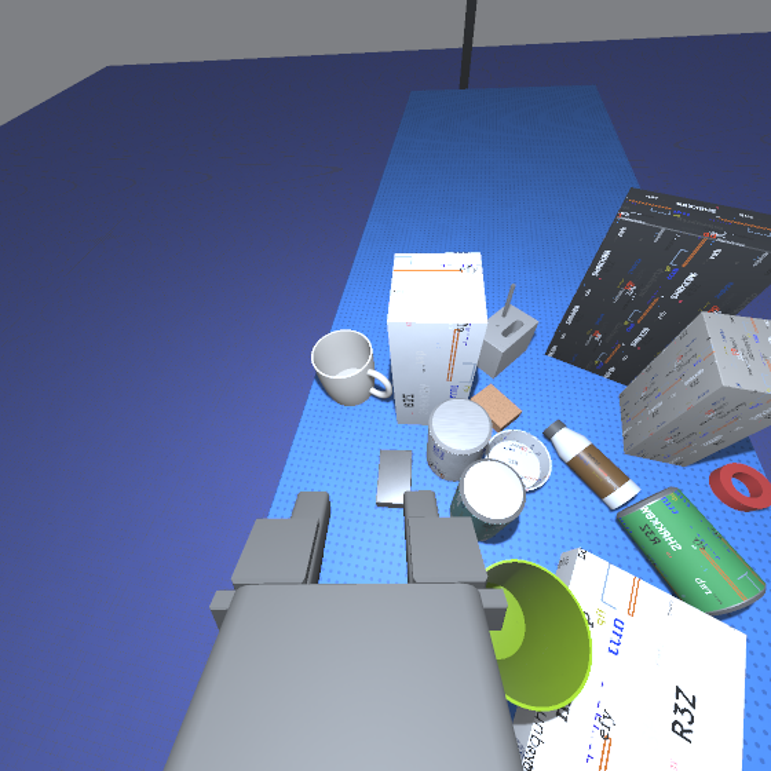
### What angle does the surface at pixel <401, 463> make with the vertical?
90 degrees

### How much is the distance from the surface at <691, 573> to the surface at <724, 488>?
152 millimeters

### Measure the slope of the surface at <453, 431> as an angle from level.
0 degrees

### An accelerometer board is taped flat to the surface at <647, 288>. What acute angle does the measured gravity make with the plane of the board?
0 degrees

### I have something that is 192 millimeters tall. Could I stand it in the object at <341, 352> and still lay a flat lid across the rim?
Nope

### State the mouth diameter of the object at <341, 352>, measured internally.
84 millimeters

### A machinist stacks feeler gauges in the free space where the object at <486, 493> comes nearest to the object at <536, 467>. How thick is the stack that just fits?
14 millimeters

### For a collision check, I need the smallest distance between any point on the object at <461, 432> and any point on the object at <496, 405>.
41 millimeters

